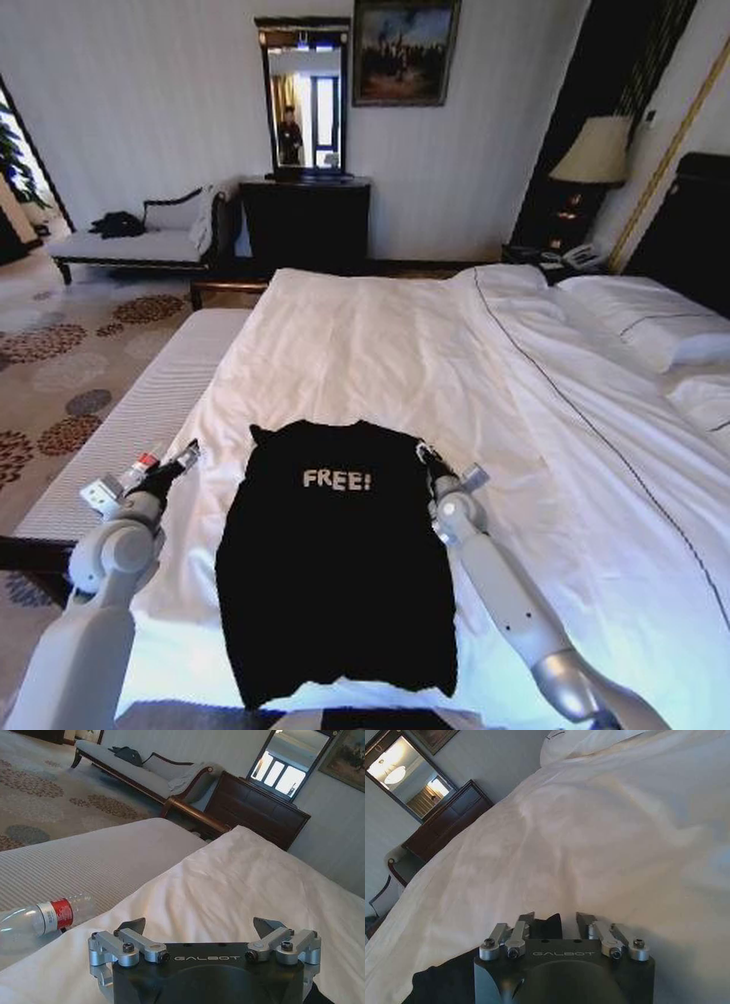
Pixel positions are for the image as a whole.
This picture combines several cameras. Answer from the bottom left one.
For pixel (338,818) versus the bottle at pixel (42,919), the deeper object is pixel (338,818).
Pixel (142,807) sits 3.10 meters from the camera.
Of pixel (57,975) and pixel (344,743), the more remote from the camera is pixel (344,743).
